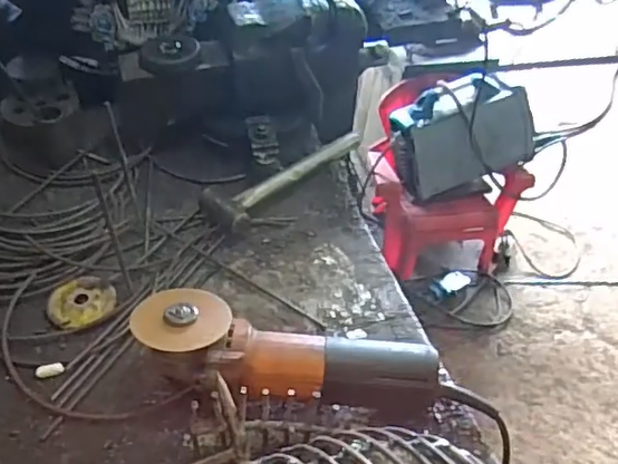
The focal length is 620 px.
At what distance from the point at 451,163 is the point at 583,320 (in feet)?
2.021

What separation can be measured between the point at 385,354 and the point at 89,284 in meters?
0.343

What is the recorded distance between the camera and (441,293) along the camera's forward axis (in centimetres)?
188.5

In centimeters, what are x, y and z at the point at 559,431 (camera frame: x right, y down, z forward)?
(62.7, 50.0, 159.5)

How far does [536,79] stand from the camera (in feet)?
8.637

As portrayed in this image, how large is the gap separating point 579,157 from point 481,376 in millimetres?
1065

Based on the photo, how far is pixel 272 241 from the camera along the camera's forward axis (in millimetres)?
768

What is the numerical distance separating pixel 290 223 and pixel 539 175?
1311 mm

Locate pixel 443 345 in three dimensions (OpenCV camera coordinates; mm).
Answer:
(382, 323, 1795)

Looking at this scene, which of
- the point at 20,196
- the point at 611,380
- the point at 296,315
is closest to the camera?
the point at 296,315

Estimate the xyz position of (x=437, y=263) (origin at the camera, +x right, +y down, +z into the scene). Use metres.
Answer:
(0.395, 0.098, 1.938)

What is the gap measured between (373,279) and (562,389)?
1.191 metres

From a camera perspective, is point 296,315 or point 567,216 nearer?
point 296,315

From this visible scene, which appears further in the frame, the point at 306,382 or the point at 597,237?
the point at 597,237

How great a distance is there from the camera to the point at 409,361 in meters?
0.570

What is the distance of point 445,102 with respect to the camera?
1.725 meters

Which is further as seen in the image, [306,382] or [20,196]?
[20,196]

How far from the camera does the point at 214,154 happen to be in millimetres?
858

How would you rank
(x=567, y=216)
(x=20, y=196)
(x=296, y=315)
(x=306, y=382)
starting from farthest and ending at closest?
(x=567, y=216), (x=20, y=196), (x=296, y=315), (x=306, y=382)

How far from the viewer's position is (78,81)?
2.923 feet

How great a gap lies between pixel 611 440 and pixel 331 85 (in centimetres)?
124.7

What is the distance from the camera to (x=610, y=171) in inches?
91.50

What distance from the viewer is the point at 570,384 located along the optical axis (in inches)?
67.25
